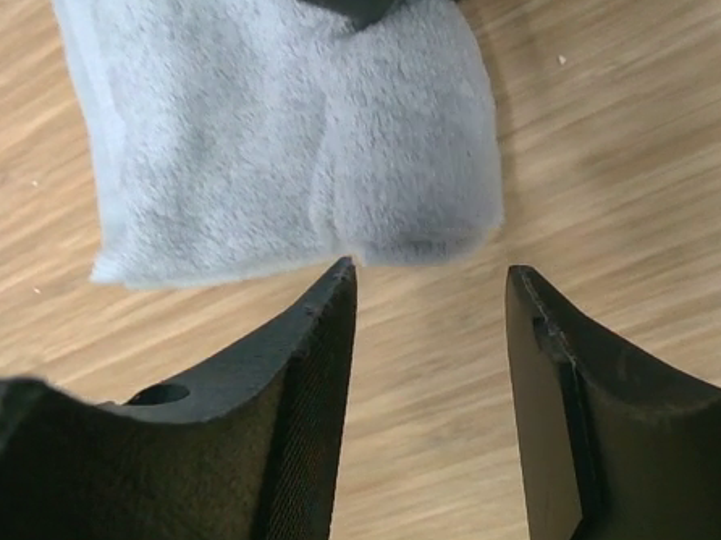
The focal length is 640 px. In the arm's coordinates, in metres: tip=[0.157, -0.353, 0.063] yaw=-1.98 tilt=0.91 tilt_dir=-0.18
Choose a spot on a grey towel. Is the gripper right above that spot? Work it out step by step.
Grey towel: pixel (267, 138)
Spot straight below the gripper: (483, 263)
Offset right in the image ≈ -0.066 m
Offset up in the image ≈ 0.040 m
Image right, in the arm's axes = (cos(yaw), sin(yaw)) = (cos(-1.98), sin(-1.98)) = (-0.398, -0.917)
Image up, in the arm's axes = (-sin(yaw), cos(yaw)) = (0.917, -0.398)
Move = offset right × image right + offset up × image up = -0.066 × (-0.398, -0.917) + 0.040 × (0.917, -0.398) = (0.063, 0.045) m
Target = tip + move = (0.157, -0.353) + (0.063, 0.045) = (0.220, -0.308) m
Length of the move = √(0.063² + 0.045²) = 0.077 m
Lined up (within 0.02 m)? 0.077 ≥ 0.02, so no
